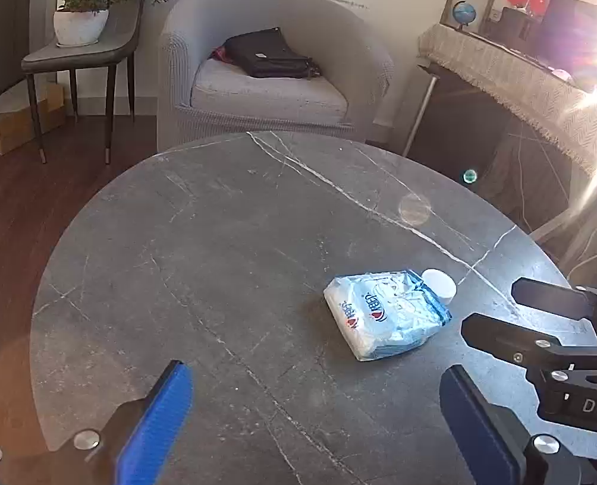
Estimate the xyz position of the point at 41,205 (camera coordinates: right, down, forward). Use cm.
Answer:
(-84.9, -13.6, 98.6)

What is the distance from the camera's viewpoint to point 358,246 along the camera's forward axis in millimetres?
293

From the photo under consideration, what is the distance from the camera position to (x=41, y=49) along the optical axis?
0.982 metres

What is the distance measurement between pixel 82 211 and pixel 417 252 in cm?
28.2

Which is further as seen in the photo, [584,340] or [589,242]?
[589,242]

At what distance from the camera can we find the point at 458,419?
0.091 meters

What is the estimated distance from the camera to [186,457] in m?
0.146

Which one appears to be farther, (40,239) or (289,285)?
(40,239)

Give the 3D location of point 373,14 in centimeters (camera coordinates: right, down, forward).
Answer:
(31.8, -102.5, 137.9)

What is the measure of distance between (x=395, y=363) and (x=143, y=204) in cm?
22.6

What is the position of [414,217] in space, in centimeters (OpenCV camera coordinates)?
(11.3, -2.6, 34.6)

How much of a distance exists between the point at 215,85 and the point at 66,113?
3.272ft

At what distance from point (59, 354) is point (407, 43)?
1.766 meters

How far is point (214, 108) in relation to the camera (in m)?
0.994

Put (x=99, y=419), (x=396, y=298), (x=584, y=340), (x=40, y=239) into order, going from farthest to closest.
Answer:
(x=40, y=239), (x=584, y=340), (x=396, y=298), (x=99, y=419)

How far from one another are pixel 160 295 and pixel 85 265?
62mm

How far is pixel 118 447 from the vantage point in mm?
68

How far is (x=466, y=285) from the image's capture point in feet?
0.930

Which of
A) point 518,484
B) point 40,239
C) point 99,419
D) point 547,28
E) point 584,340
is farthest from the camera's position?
point 547,28

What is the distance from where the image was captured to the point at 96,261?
22.5 cm

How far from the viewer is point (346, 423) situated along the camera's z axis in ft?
0.579

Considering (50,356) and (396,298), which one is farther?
(396,298)

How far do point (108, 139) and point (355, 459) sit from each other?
4.370 feet
